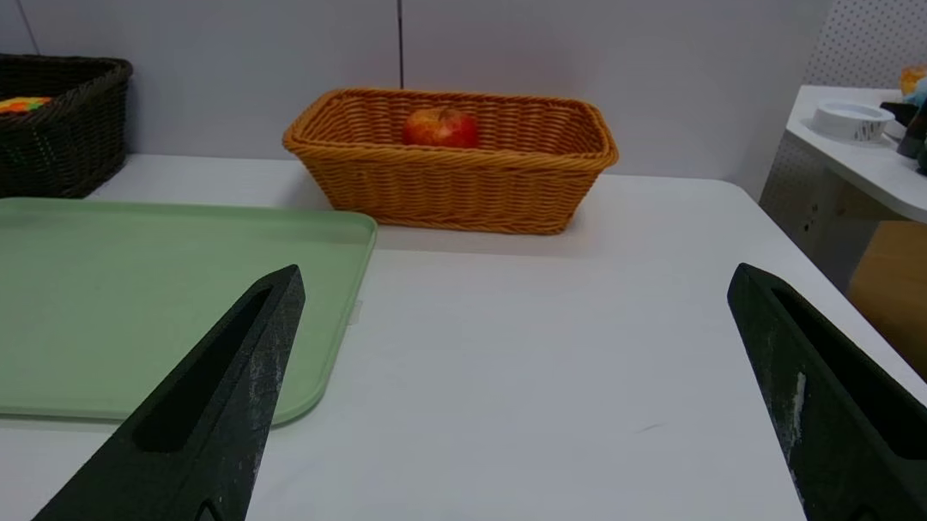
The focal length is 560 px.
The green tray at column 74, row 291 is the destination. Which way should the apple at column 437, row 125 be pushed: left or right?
left

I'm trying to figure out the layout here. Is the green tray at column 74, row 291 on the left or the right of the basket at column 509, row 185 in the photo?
left

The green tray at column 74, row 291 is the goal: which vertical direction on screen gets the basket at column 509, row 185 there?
down

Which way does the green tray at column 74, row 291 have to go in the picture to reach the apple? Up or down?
up

